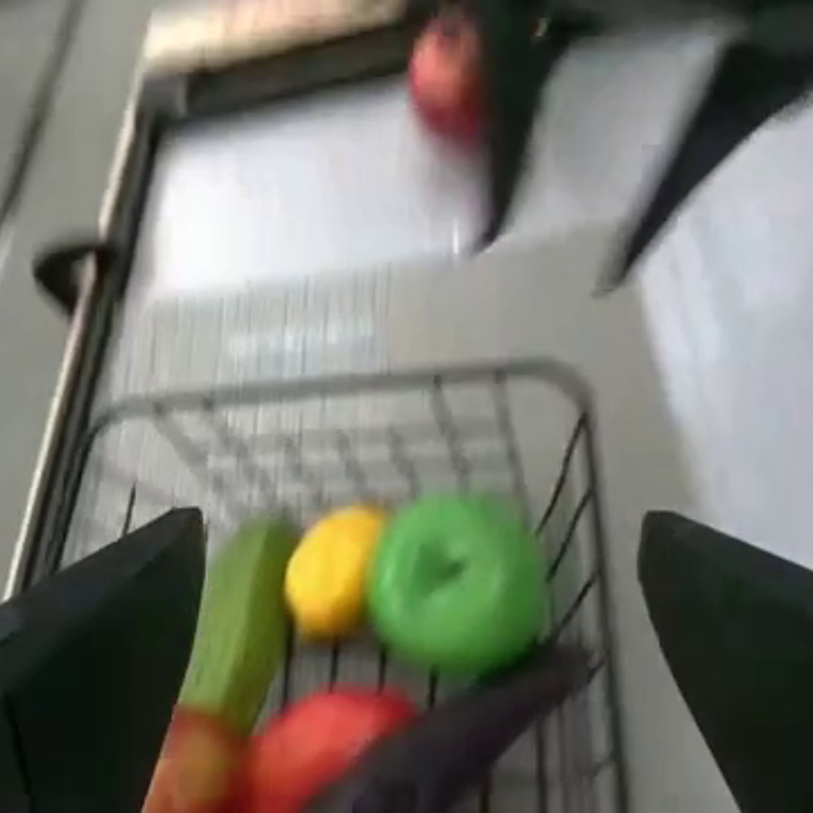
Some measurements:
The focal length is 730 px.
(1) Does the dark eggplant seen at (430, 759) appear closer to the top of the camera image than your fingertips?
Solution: No.
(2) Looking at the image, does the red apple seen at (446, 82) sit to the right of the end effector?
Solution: yes
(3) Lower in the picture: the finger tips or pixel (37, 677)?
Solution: In the picture, pixel (37, 677) appears lower than the finger tips.
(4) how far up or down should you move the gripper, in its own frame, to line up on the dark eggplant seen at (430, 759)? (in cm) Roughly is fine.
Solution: Move 15 cm down.
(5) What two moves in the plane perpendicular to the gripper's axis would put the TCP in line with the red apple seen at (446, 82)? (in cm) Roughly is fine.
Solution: In the gripper's frame, pointing the fingers straight at the red apple seen at (446, 82) calls for a shift of 4 cm right and 9 cm up.
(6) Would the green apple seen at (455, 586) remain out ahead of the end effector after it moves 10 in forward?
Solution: no
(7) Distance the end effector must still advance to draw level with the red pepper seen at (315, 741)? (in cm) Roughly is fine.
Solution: Roughly 14 cm.
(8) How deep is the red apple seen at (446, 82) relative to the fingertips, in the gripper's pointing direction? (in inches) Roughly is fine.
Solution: Estimated 16 in.
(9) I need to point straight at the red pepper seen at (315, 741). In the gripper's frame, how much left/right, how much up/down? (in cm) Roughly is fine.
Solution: In the tool frame, pointing the fingers straight at the red pepper seen at (315, 741) calls for a shift of 3 cm left and 17 cm down.
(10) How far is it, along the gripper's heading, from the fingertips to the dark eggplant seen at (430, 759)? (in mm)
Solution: About 106 mm, forward only.
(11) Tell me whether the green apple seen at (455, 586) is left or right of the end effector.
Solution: Right!
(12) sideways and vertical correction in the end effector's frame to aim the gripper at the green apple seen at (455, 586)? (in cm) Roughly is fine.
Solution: Move the gripper 3 cm right and 11 cm down.
